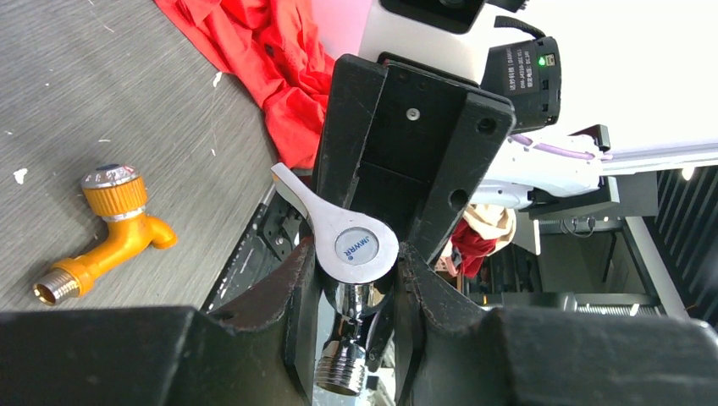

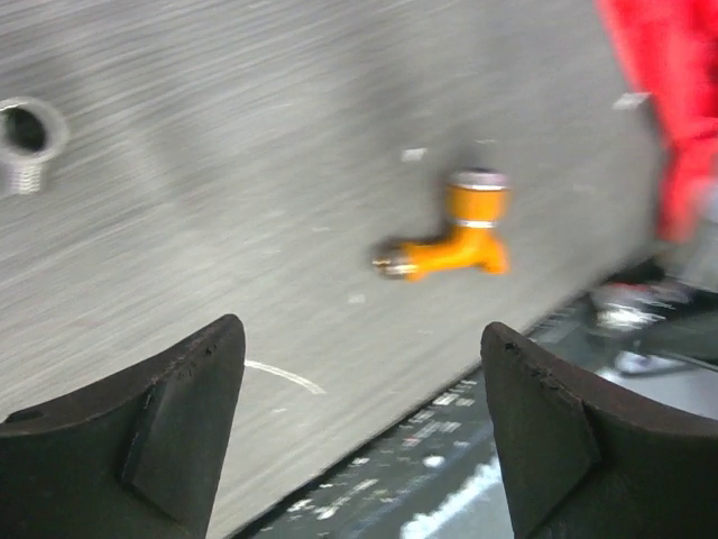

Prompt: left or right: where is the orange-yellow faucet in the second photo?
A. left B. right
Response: B.

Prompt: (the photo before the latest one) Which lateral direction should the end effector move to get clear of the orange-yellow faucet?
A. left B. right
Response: B.

